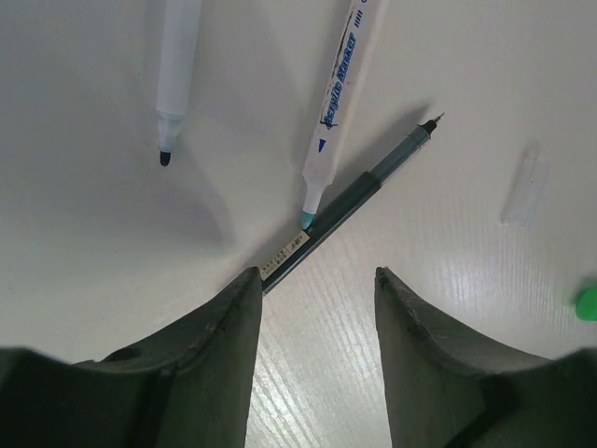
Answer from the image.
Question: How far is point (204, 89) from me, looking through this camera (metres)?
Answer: Approximately 0.130 metres.

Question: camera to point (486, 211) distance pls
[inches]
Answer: Approximately 8.3 inches.

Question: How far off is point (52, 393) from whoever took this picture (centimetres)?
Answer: Depth: 4.0 centimetres.

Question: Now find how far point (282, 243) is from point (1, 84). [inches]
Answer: Straight line: 4.0 inches.

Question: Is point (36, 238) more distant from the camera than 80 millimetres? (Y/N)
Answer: Y

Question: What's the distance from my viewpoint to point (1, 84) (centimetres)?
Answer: About 10.9 centimetres.

